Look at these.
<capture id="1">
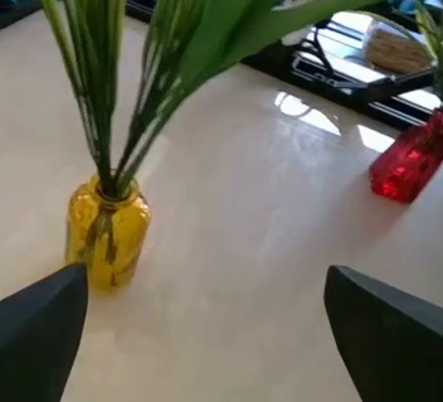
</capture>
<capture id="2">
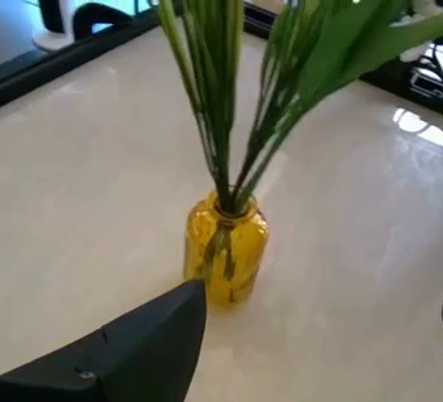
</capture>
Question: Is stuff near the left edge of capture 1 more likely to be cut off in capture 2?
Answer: no

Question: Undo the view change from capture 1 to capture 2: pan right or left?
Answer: right

